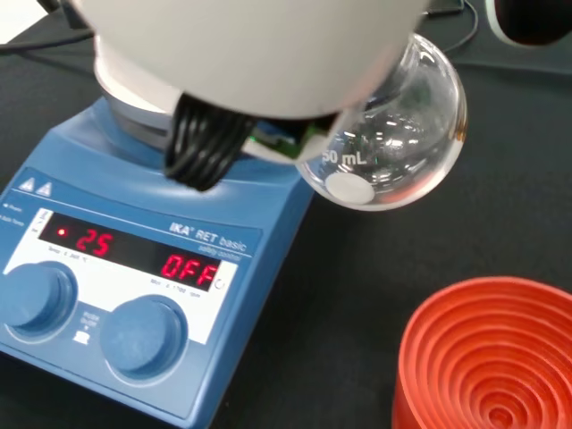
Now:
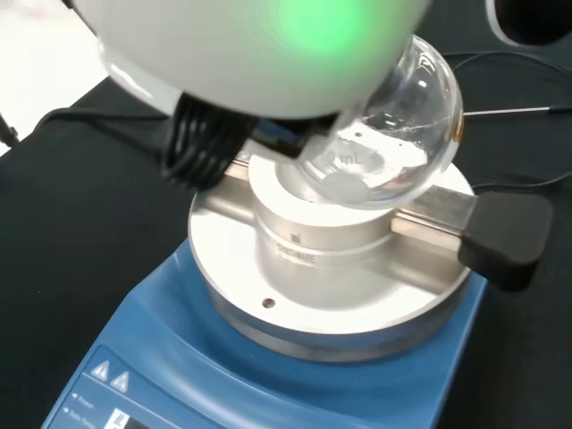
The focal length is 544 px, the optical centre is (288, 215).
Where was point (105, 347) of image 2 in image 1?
[31, 168]
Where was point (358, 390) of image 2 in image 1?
[244, 173]
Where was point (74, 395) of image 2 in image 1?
[5, 205]
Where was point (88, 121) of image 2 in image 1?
[19, 53]
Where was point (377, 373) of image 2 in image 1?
[260, 163]
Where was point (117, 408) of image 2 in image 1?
[42, 208]
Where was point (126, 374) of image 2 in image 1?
[49, 184]
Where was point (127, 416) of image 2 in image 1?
[51, 211]
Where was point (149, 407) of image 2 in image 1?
[70, 203]
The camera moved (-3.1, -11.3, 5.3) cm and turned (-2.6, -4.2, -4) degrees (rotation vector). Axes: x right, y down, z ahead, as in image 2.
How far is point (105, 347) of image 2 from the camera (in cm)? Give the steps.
In image 1: (31, 168)
Lens distortion: small
Without the rotation = (31, 168) rotated by (2.6, 4.2, 4) degrees = (82, 129)
Parallax in y = 129 - 347 = -218 px
Pixels from centre = 129 - 215 = -86 px
Depth = (focal length * move down - pixels from centre * move ahead) / parallax = (544 * (-11.3) - (-86) * 5.3) / (-218) = (-6147.2 - (-455.8)) / (-218) = -5691.4 / (-218) = 26.1 cm
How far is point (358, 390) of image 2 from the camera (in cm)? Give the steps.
In image 1: (244, 173)
Lens distortion: small
Without the rotation = (244, 173) rotated by (2.6, 4.2, 4) degrees = (288, 147)
Parallax in y = 147 - 390 = -243 px
Pixels from centre = 147 - 215 = -68 px
Depth = (focal length * move down - pixels from centre * move ahead) / parallax = (544 * (-11.3) - (-68) * 5.3) / (-243) = (-6147.2 - (-360.4)) / (-243) = -5786.8 / (-243) = 23.8 cm
